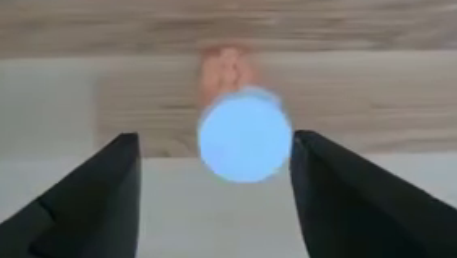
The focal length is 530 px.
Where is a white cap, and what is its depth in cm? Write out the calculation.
Location: (243, 125)
Edge pixels: (199, 152), (290, 122)
Size in pixels = √((290 - 199)² + (152 - 122)²) = 96 px
Physical size ≈ 2.7 cm
Distance from the camera = focal length · physical size / size in pixels = 530 · 2.7 / 96 = 14.9 cm
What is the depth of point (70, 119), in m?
0.217
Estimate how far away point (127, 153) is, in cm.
9.4
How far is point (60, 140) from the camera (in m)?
0.220
